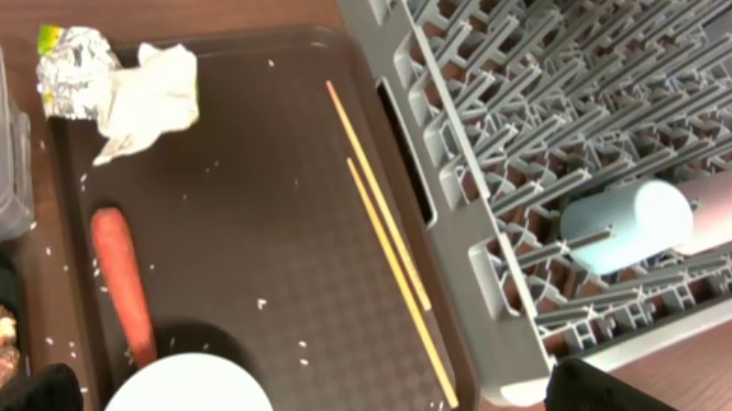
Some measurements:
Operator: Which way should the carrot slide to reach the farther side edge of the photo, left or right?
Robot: right
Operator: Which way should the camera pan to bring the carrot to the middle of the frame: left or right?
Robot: left
